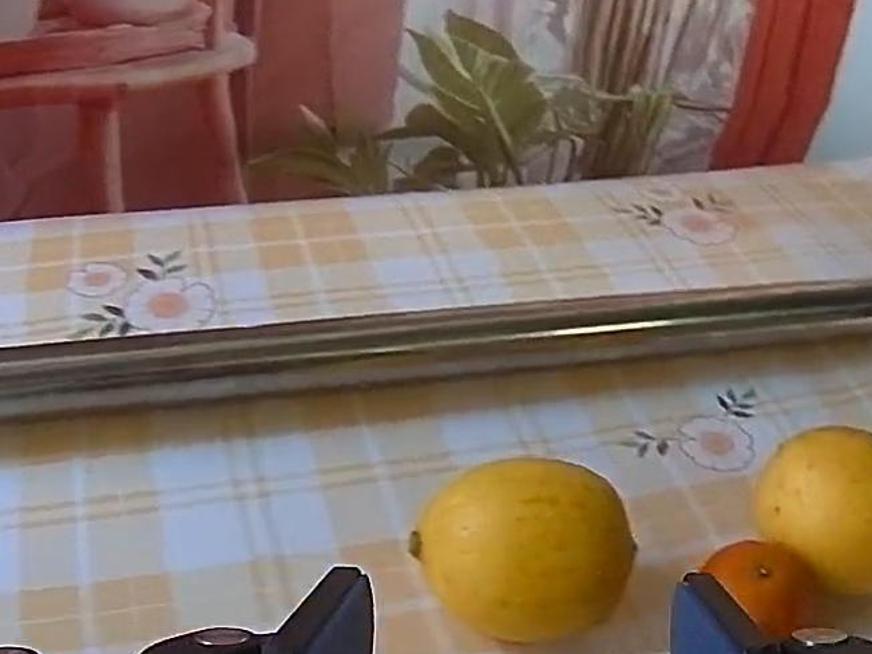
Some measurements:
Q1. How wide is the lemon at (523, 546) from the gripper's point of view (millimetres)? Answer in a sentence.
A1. The estimated width of the lemon at (523, 546) is 60 millimetres.

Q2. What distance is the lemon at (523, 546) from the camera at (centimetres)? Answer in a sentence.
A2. The range from the camera to the lemon at (523, 546) is 27.1 centimetres.

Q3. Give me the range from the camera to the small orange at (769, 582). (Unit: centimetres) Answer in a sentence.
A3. Measured from the camera, the small orange at (769, 582) is 29.3 centimetres away.

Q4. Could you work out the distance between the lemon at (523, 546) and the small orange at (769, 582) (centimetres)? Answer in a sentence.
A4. The segment joining the lemon at (523, 546) and the small orange at (769, 582) has a length of 8.0 centimetres.

